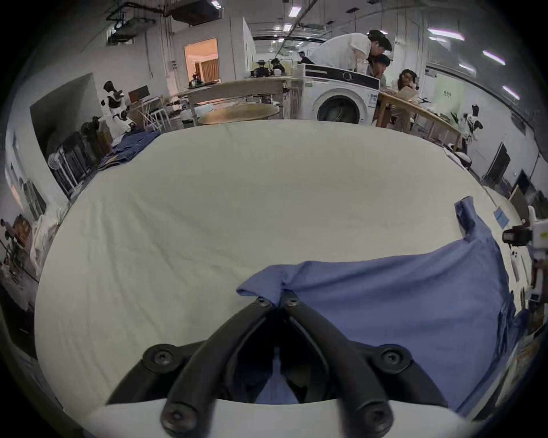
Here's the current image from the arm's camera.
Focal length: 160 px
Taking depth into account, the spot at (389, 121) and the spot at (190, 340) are 2554 millimeters apart.
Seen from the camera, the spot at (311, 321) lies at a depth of 74 millimeters.
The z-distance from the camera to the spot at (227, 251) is 202 millimeters.
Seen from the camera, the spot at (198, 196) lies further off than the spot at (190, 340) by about 145 millimeters.
